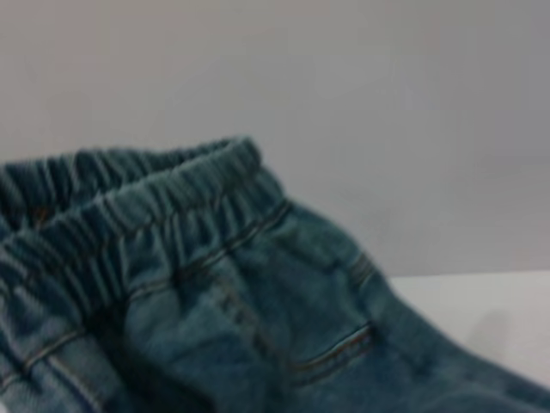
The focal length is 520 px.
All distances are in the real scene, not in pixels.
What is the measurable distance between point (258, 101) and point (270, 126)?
23 millimetres

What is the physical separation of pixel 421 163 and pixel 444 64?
2.99 inches

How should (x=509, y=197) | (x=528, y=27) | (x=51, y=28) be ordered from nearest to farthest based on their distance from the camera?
(x=528, y=27), (x=509, y=197), (x=51, y=28)

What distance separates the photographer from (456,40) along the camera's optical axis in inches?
11.80

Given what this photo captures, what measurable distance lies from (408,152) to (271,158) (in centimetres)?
12.1

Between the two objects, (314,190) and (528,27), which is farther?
(314,190)

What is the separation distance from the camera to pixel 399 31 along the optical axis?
313 mm

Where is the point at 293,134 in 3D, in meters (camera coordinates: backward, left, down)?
(-0.408, -0.010, -0.057)

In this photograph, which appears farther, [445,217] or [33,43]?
[33,43]

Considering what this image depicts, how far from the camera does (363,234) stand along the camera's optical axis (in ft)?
1.454

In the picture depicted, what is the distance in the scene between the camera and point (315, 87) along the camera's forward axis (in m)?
0.368

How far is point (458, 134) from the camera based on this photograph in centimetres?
33.7

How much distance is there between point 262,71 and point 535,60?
0.182 m

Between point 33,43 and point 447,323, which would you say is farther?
point 33,43

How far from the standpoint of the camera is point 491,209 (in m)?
0.363

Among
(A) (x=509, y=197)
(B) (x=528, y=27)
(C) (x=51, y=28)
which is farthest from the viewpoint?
(C) (x=51, y=28)

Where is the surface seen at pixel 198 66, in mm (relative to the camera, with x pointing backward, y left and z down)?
(-412, 65, -111)

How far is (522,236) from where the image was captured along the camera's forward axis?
36.5 cm

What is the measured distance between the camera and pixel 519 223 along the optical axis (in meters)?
0.359

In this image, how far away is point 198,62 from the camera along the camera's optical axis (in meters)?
0.409

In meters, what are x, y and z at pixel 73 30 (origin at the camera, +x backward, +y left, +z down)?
(-0.457, 0.180, -0.154)

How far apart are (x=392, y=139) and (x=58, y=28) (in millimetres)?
312

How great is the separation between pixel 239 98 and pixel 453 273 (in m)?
0.221
